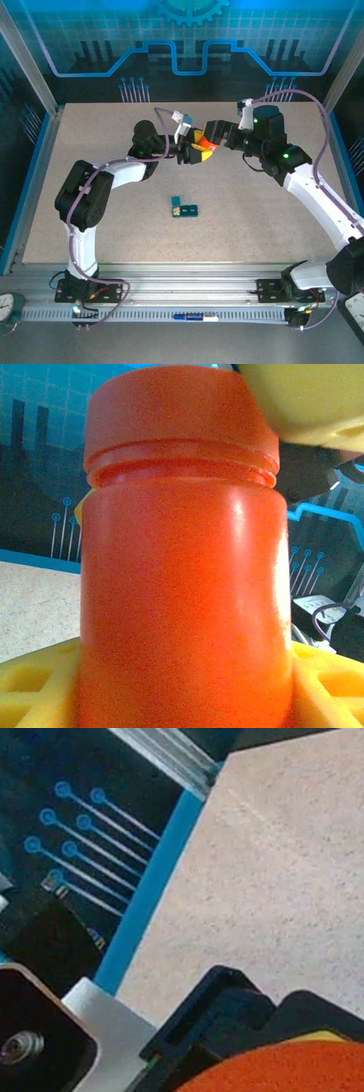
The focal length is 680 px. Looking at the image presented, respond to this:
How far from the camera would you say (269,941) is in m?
0.62

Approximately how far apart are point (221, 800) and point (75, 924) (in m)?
0.67

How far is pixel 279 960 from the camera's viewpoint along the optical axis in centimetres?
59.5

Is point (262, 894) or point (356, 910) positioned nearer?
point (356, 910)

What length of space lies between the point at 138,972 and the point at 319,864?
24.6 cm

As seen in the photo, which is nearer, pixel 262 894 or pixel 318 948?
pixel 318 948

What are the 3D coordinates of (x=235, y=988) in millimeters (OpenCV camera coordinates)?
(14, 20, 177)

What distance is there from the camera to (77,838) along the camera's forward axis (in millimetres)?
833

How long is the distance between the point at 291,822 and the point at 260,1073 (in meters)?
0.63

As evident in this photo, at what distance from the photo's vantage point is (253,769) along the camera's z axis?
31.26 inches

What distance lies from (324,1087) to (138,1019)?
0.382 ft

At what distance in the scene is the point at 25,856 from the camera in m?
0.80

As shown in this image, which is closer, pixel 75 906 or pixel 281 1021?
pixel 281 1021

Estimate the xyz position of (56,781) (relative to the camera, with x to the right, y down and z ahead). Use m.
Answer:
(-0.137, -0.145, 0.817)

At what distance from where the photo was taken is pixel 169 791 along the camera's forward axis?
35.62 inches

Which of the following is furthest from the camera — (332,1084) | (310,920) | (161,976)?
(161,976)

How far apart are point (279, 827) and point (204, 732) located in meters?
0.21

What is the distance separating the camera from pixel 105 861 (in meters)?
0.85

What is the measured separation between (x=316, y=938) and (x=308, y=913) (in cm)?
3.1

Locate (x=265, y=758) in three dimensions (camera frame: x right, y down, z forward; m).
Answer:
(0.096, -0.173, 0.782)

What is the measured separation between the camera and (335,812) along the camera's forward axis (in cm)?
63.7

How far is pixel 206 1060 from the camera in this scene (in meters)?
0.17

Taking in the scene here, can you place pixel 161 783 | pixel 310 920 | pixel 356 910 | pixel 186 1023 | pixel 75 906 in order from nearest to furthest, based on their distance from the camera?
pixel 186 1023 → pixel 356 910 → pixel 310 920 → pixel 75 906 → pixel 161 783
